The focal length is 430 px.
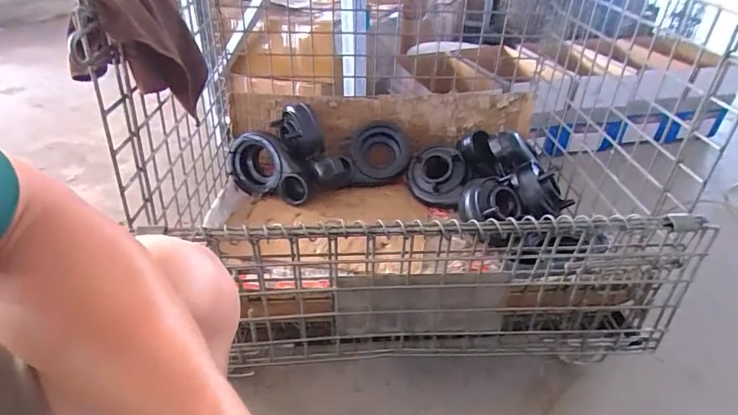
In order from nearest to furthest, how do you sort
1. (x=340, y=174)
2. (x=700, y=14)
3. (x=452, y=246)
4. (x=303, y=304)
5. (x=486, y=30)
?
(x=452, y=246)
(x=303, y=304)
(x=340, y=174)
(x=700, y=14)
(x=486, y=30)

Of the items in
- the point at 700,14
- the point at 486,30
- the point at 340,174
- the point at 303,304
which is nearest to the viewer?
the point at 303,304

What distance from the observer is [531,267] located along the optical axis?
0.60 meters

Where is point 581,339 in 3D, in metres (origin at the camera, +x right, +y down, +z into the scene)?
(0.332, 0.206, 0.675)

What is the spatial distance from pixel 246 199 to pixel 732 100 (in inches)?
66.99

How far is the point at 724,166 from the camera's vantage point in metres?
1.35

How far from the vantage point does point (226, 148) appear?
1.00 meters

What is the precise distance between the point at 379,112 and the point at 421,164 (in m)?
0.17

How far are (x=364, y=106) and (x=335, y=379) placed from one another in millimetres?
601

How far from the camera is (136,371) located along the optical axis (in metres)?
0.26

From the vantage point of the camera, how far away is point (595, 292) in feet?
2.07

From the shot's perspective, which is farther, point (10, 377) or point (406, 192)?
point (406, 192)

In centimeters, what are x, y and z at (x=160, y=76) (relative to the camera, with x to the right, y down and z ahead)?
(-23.9, -14.9, 49.4)

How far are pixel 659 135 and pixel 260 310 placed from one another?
164.2 cm

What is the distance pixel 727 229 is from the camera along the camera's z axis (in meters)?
1.15

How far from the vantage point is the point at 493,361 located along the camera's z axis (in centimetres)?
81.4

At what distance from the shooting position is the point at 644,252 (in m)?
0.60

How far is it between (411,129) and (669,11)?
48.04 inches

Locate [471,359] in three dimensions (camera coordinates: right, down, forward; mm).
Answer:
(195, 289, 819)

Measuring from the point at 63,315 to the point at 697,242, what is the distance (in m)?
0.71

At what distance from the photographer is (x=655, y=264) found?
0.60 meters

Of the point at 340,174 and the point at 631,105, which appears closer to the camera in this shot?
the point at 340,174

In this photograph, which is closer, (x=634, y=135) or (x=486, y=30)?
(x=634, y=135)
